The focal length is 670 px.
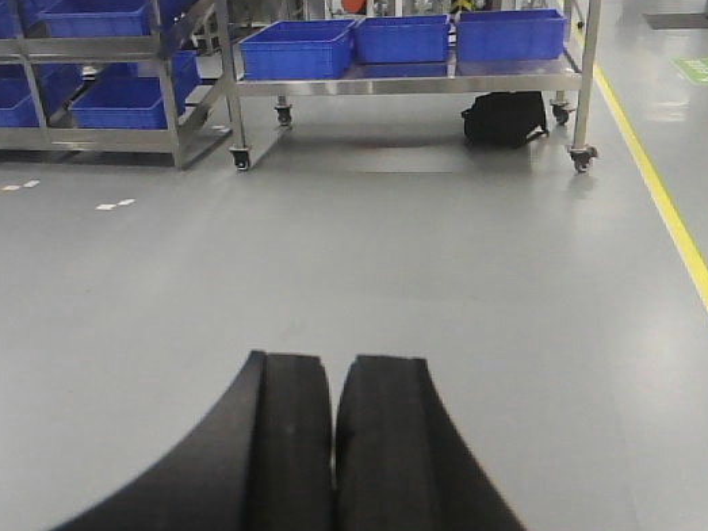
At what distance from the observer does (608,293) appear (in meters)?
1.88

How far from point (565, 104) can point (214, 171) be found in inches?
66.57

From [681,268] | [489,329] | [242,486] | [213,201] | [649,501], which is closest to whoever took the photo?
[242,486]

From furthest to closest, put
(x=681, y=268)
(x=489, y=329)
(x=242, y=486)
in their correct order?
1. (x=681, y=268)
2. (x=489, y=329)
3. (x=242, y=486)

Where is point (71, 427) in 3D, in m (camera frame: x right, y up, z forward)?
(-0.625, -0.358, 1.463)

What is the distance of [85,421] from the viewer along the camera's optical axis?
4.841ft

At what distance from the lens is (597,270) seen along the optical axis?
198.6 centimetres

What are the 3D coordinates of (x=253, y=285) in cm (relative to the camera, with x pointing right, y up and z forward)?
(-30.0, -5.9, 199.3)

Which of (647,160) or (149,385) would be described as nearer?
(149,385)

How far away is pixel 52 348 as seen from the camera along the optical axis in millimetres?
1735

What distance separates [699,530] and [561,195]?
1.46 metres

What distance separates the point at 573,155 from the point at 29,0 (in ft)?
8.28

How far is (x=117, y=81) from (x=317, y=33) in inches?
38.87

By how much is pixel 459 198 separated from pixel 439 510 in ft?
8.05

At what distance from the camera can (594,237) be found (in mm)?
2172

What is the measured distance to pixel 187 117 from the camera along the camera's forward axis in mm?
3097

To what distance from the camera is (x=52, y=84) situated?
3157 millimetres

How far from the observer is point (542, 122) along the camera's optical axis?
2.95 m

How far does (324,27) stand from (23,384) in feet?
7.10

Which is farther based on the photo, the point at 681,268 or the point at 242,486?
the point at 681,268

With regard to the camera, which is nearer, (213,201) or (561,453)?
(561,453)

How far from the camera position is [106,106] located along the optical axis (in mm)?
3134

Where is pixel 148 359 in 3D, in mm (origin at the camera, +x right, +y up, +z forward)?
(-520, -238, 1676)
